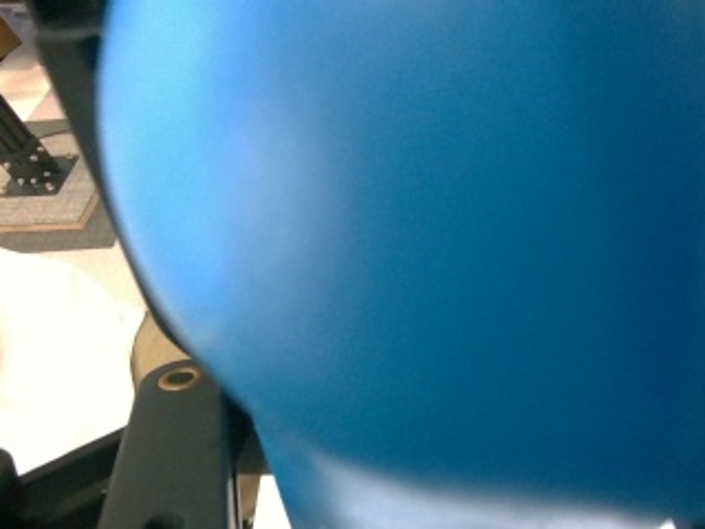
nearer the camera, pixel (73,272) or pixel (40,223) = pixel (73,272)
measured depth of pixel (78,362) (metres) = 0.357
camera depth of pixel (80,261) (metres) = 1.262
range to pixel (104,452) (metres) = 0.085
dist pixel (40,223) to pixel (5,168) (metres) = 0.201
sensor-to-pixel (5,168) distance (metres) = 1.396
pixel (80,261) distance from pixel (104,452) (metres) = 1.342
